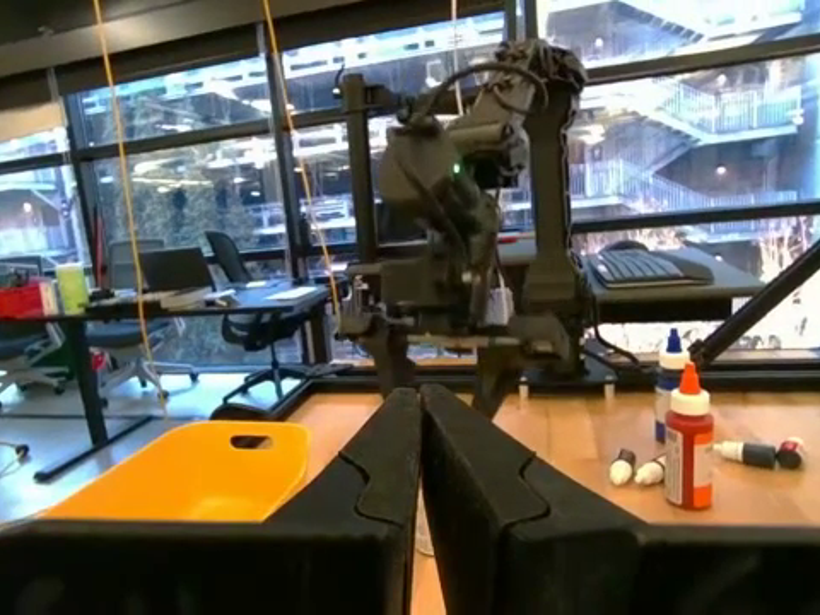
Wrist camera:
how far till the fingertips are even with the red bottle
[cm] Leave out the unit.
28.2

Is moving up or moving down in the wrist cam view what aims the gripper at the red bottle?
down

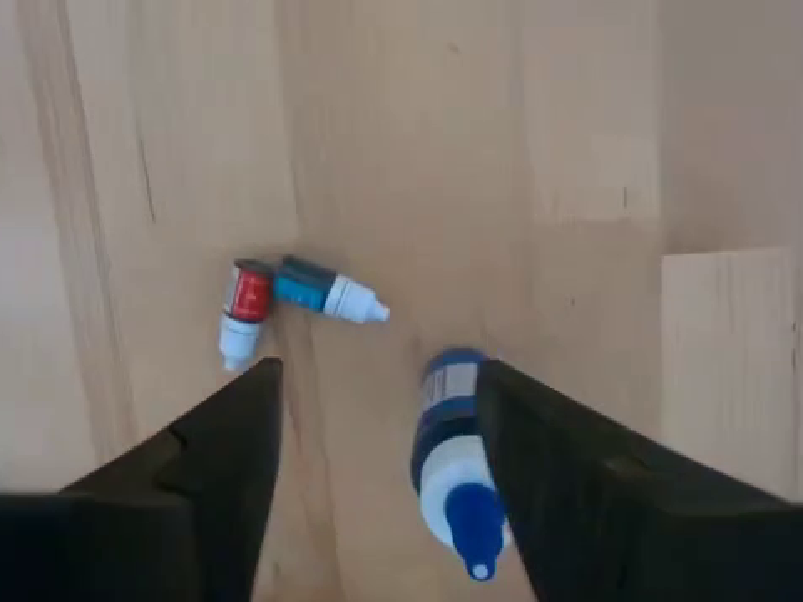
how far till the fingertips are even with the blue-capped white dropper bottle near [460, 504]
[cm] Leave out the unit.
1.3

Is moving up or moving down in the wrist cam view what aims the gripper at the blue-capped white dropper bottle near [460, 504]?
down

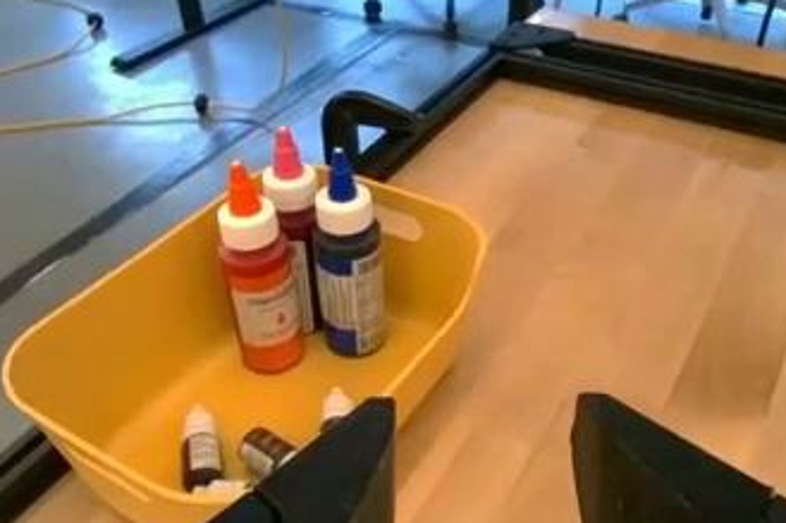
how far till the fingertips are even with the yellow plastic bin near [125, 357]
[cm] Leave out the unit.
25.1

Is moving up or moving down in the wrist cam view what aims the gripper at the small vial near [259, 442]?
down

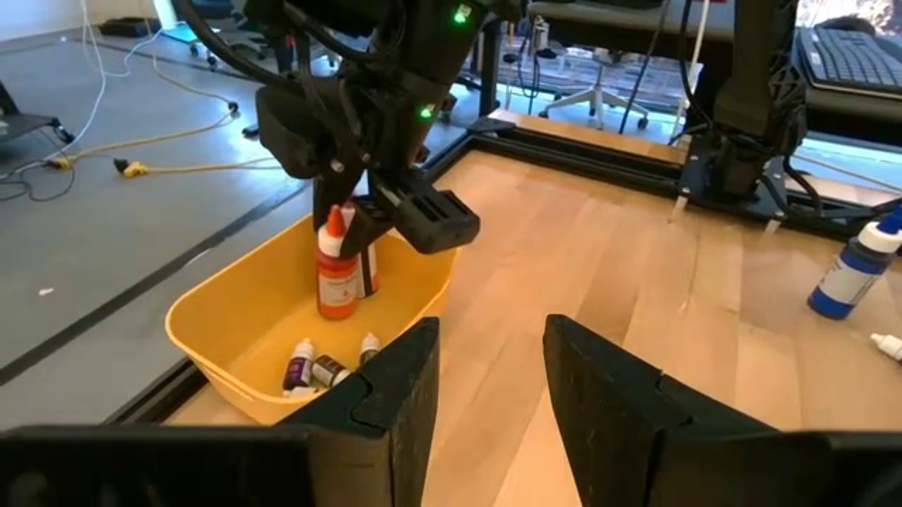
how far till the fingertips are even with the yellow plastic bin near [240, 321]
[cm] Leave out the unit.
23.4

